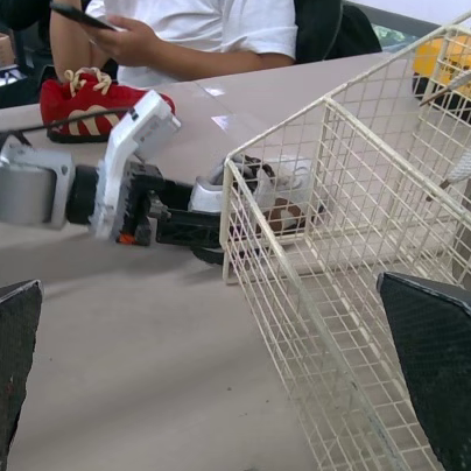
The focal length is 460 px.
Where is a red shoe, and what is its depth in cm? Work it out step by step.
Location: (88, 90)
Endpoints: (93, 69), (93, 141)
Span in the image = 141 − 69 = 72 px
True span ≈ 8.8 cm
Distance = focal length × true span / span in the image = 460 × 8.8 / 72 = 56.2 cm
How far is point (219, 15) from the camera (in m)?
0.893
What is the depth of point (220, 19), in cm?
89.4
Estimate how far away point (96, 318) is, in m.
0.325
